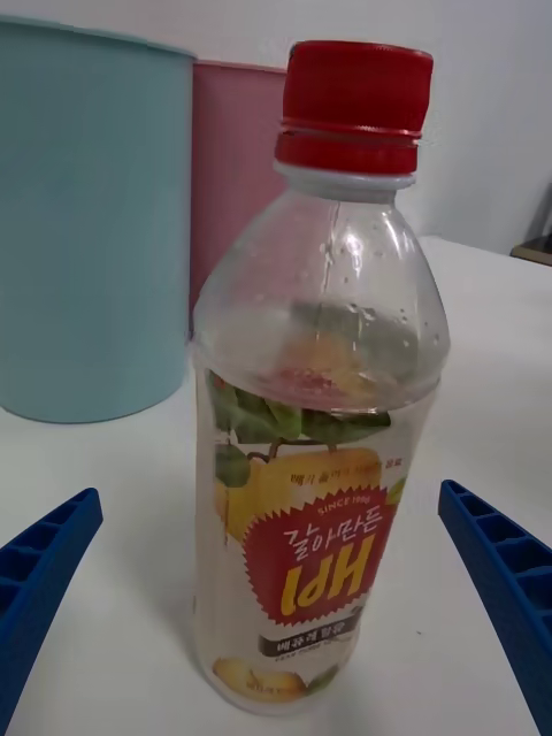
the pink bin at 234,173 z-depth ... 13 in
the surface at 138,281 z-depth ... 11 in
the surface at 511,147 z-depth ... 42 in
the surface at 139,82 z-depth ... 9 in
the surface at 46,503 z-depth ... 10 in
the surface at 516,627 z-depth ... 4 in
